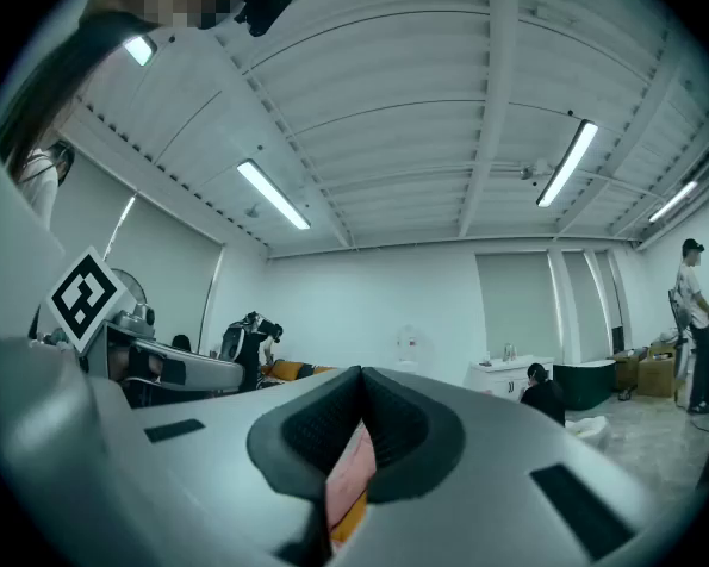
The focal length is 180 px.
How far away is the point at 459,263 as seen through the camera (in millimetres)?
2897

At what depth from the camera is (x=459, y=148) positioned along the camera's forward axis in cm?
153.2

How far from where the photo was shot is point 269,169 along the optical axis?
6.488 ft

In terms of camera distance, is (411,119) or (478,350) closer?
(411,119)

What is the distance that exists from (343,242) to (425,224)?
1.506 meters

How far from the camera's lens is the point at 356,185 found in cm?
223.3

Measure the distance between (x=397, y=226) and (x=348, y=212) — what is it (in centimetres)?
92.0

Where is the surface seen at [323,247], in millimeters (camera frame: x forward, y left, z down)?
(3580, 626, -731)

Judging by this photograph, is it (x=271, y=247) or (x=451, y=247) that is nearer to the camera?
(x=451, y=247)

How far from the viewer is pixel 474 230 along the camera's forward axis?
2.770m

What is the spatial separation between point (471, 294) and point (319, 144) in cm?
305.3

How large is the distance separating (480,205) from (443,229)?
0.765 meters

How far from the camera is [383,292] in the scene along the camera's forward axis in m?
3.137

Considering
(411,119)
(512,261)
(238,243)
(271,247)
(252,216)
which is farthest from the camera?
(271,247)

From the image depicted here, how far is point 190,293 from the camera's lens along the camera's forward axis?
8.346 feet

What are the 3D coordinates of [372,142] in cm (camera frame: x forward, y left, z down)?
(162.2, -18.8, -150.8)

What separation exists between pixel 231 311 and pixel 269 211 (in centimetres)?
202.7

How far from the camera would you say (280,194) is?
1.919 m

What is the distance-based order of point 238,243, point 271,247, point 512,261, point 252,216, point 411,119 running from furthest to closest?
point 271,247 → point 238,243 → point 512,261 → point 252,216 → point 411,119

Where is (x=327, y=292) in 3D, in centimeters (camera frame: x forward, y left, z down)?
(345.0, 52.4, 17.3)

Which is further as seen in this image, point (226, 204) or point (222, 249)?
point (222, 249)

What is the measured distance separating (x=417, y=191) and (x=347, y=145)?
44.56 inches

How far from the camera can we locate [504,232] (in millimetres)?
2590
